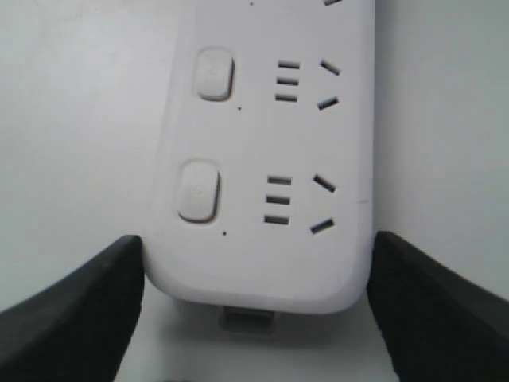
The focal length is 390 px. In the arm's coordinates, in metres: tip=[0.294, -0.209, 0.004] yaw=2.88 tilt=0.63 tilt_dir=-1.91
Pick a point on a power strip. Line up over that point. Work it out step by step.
Power strip: at (258, 224)
Going straight down, the gripper lands at: (258, 277)
Error right in the image ≈ -0.001 m
Error up in the image ≈ 0.013 m
Image right, in the arm's axes = (cos(yaw), sin(yaw)) = (cos(2.88), sin(2.88)) = (-0.966, 0.259)
Image up, in the arm's axes = (-sin(yaw), cos(yaw)) = (-0.259, -0.966)
Move = error right × image right + error up × image up = -0.001 × (-0.966, 0.259) + 0.013 × (-0.259, -0.966) = (-0.002, -0.013) m
New position = tip + move = (0.294, -0.209) + (-0.002, -0.013) = (0.292, -0.222) m
Distance to move = √((-0.002)² + (-0.013)²) = 0.013 m
Lined up already (within 0.02 m)? 0.013 < 0.02, so yes
